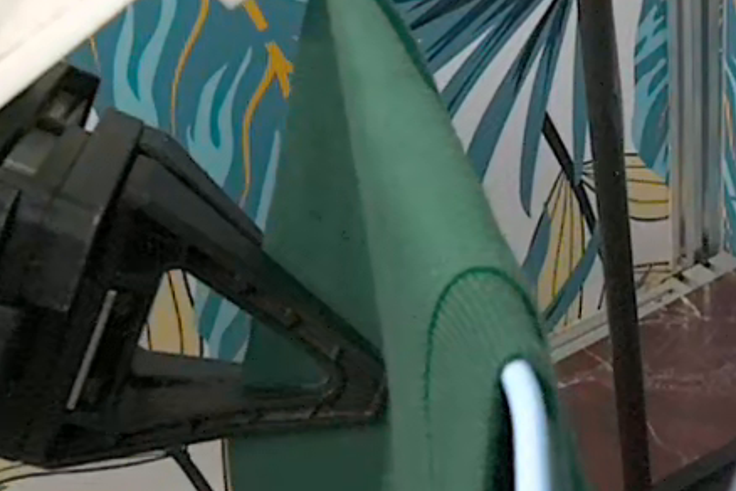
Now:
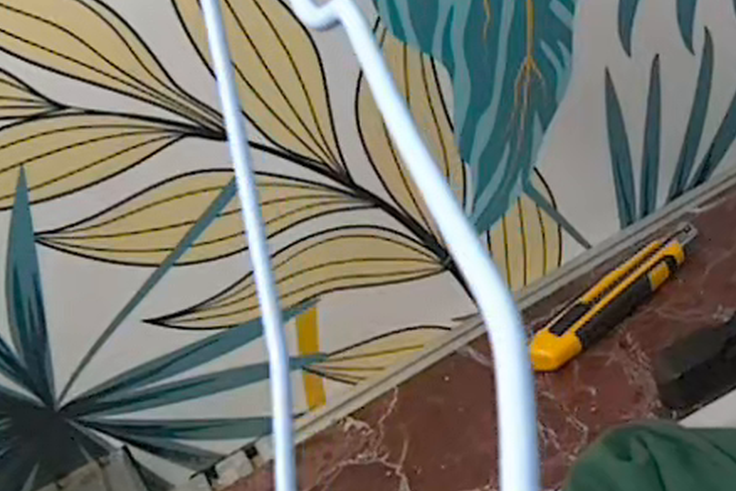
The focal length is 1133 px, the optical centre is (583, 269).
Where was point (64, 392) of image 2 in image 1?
out of view
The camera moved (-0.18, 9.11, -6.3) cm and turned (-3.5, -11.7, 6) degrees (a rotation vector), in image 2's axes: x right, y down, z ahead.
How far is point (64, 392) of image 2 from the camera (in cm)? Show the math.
Same point in image 1: out of view, so can't triangulate
Estimated depth: about 77.6 cm
